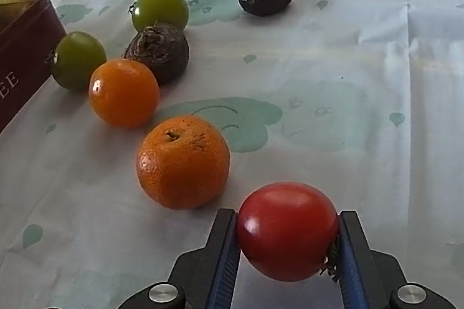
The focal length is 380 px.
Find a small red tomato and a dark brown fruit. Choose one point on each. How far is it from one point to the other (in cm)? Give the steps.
Small red tomato: pixel (288, 223), depth ≈ 10.4 cm
Dark brown fruit: pixel (160, 47), depth ≈ 20.3 cm
Offset in the image plane ≈ 9.9 cm
Depth offset = 20.3 − 10.4 = 9.9 cm
Total distance = √(offset in the image plane² + depth offset²) = √(9.9² + 9.9²) = 14.0 cm
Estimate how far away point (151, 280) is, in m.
0.131
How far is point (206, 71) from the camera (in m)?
0.215
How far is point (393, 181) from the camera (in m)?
0.148
